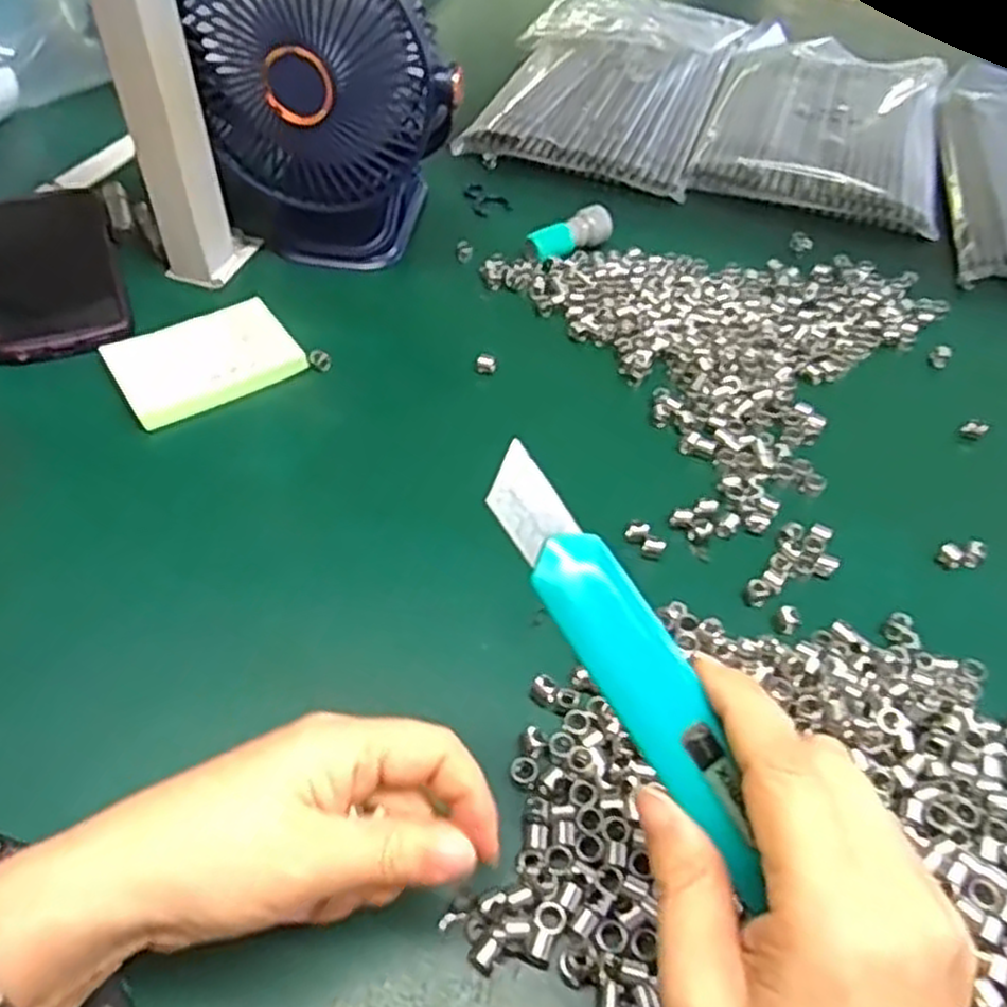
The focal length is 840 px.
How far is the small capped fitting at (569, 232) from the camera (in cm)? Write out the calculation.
Opposite edges: (532, 254), (612, 217)
True span ≈ 5.9 cm
Span in the image = √((612 − 532)² + (254 − 217)²) = 88 px
Distance = focal length × true span ÷ span in the image = 840 × 5.9 ÷ 88 = 56.3 cm
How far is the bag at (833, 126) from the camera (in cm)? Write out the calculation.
Opposite edges: (686, 177), (939, 231)
True span ≈ 22.1 cm
Span in the image = √((939 − 686)² + (231 − 177)²) = 259 px
Distance = focal length × true span ÷ span in the image = 840 × 22.1 ÷ 259 = 71.7 cm
